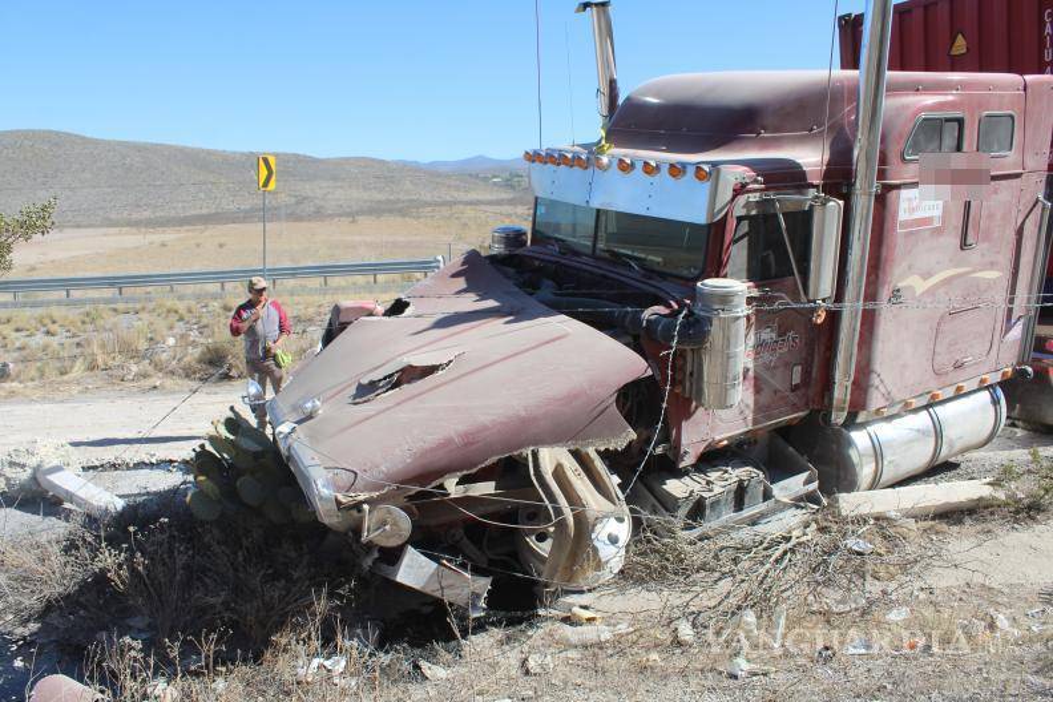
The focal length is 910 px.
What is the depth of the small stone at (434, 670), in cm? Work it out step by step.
Edges: (415, 664), (448, 676)
True size ≈ 17.5 cm
Size in the image = √((448 − 415)² + (676 − 664)²) = 35 px
Depth = focal length × true size ÷ size in the image = 910 × 17.5 ÷ 35 = 455.0 cm
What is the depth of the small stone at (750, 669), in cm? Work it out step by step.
Edges: (725, 670), (772, 670)
True size ≈ 23.0 cm
Size in the image = 772 − 725 = 47 px
Depth = focal length × true size ÷ size in the image = 910 × 23.0 ÷ 47 = 445.3 cm
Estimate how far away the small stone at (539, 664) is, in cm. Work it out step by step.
Edges: (521, 664), (554, 664)
True size ≈ 16.8 cm
Size in the image = 554 − 521 = 33 px
Depth = focal length × true size ÷ size in the image = 910 × 16.8 ÷ 33 = 463.3 cm
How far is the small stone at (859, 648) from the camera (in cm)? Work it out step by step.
Edges: (843, 649), (876, 648)
True size ≈ 16.6 cm
Size in the image = √((876 − 843)² + (649 − 648)²) = 33 px
Depth = focal length × true size ÷ size in the image = 910 × 16.6 ÷ 33 = 457.8 cm
